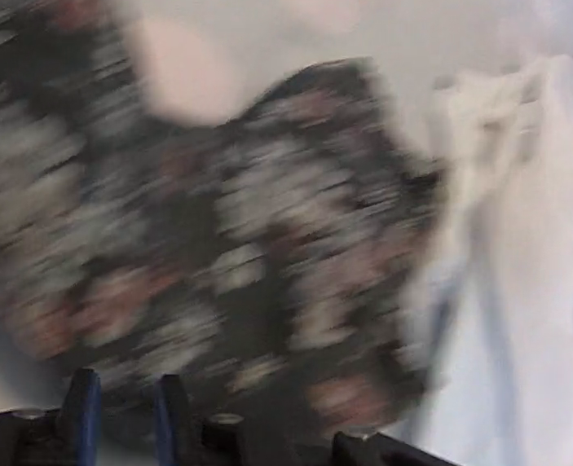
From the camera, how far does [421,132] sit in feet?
1.344

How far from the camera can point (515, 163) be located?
0.385 m

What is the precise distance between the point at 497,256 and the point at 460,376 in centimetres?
7.3

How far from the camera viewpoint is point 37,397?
22.3 cm

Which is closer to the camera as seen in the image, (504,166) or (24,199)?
(24,199)

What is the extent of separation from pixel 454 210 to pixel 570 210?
0.080m

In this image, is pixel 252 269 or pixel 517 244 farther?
pixel 517 244

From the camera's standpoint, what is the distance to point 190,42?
0.311m

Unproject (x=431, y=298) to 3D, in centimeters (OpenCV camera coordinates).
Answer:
(8.9, 3.8, 36.3)

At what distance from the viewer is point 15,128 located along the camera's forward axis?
0.203m

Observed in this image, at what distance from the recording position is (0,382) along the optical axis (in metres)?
0.216

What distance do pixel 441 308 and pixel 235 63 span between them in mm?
185

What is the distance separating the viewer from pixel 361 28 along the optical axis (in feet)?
1.340

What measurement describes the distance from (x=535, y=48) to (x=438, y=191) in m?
0.324

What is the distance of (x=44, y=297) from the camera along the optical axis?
0.203 meters

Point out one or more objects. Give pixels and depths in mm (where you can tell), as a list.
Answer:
- jeans (59, 151)
- white garment (540, 282): 341 mm

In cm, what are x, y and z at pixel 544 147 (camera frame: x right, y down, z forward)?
(18.0, -5.8, 39.2)
